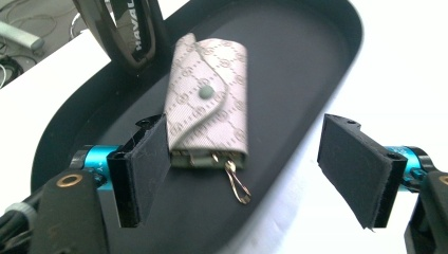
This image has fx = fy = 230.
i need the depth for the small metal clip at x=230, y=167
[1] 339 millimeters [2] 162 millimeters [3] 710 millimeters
[2] 162 millimeters
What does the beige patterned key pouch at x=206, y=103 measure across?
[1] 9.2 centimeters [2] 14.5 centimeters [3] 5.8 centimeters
[3] 5.8 centimeters
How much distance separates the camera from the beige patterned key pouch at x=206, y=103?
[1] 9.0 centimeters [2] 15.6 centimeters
[2] 15.6 centimeters
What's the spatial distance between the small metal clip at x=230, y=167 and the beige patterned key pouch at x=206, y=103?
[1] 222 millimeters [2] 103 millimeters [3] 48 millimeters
[3] 48 millimeters
